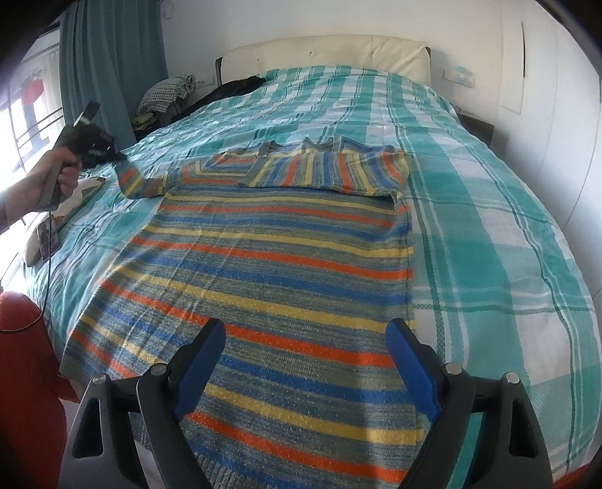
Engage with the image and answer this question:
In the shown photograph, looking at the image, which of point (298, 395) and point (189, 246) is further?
point (189, 246)

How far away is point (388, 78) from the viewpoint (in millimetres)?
1066

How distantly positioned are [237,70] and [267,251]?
6.549 feet

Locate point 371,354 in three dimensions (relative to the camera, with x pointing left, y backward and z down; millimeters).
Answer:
(-48, -151, 67)

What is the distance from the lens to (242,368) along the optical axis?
15.1cm

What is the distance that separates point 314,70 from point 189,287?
1639mm

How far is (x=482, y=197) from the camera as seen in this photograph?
0.27 metres

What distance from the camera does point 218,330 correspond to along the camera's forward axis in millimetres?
105

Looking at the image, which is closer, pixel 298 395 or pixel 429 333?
pixel 298 395

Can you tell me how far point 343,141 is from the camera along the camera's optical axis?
401mm

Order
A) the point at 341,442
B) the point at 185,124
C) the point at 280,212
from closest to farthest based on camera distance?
the point at 341,442, the point at 280,212, the point at 185,124

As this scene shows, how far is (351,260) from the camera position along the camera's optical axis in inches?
8.52

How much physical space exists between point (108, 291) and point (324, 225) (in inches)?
10.93

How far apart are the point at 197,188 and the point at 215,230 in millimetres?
148

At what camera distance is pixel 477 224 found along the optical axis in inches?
9.39

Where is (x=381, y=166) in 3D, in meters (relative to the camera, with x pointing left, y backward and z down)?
(-0.127, -0.346, -0.154)

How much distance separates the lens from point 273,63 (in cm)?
126.8

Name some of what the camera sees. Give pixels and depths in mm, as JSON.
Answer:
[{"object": "striped knitted sweater", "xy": [278, 263], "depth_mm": 218}]
